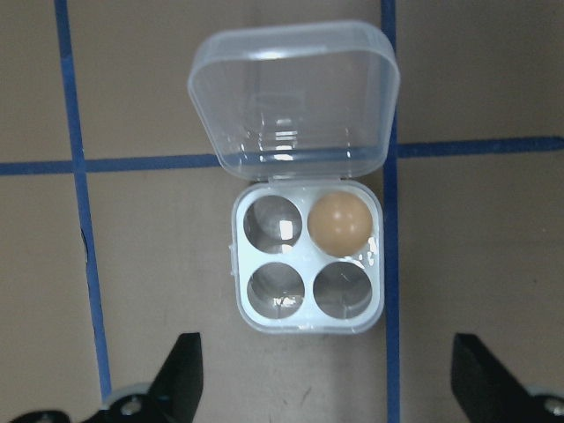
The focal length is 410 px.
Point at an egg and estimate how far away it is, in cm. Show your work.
Position in the image: (339, 219)
Edge pixels: (318, 200), (362, 245)
Size in pixels = sqrt((362 - 318)**2 + (245 - 200)**2) = 63 px
Actual size ~ 4.0 cm
Distance from the camera = focal length * actual size / size in pixels = 410 * 4.0 / 63 = 26.0 cm
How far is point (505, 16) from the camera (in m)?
0.279
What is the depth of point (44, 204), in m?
0.331
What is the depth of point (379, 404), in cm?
32.4
